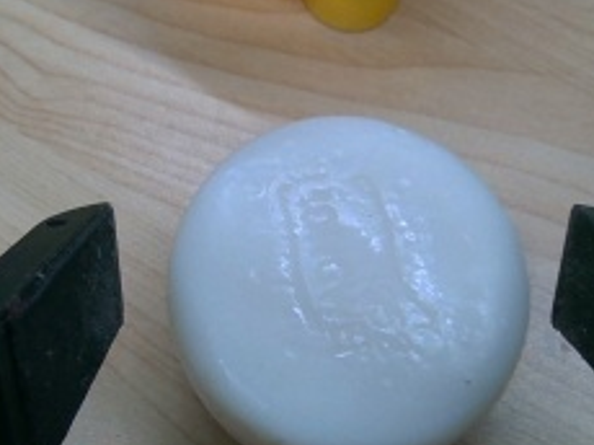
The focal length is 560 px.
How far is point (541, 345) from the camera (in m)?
0.13
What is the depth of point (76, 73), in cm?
15.6
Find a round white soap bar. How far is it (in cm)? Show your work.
Location: (349, 280)
Opposite edges: (218, 169), (472, 423)
Size in pixels = sqrt((472 - 218)**2 + (423 - 169)**2) = 359 px
Physical size ~ 6.1 cm
Distance from the camera = focal length * physical size / size in pixels = 560 * 6.1 / 359 = 9.5 cm
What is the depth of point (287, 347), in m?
0.09
